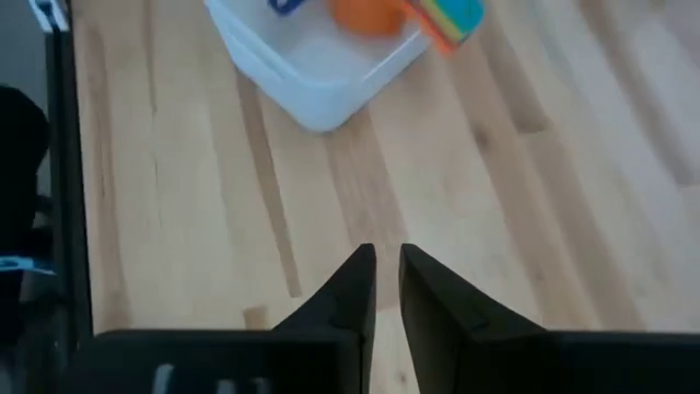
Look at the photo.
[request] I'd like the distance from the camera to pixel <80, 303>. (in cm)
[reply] Roughly 23.5 cm from the viewpoint.
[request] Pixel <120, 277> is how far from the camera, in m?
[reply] It's about 0.245 m away.
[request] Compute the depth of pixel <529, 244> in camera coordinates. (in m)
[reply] Maybe 0.285 m.
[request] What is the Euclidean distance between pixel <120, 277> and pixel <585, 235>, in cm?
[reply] They're about 35.9 cm apart.
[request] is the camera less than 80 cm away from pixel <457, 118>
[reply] yep
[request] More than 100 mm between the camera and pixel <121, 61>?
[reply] yep
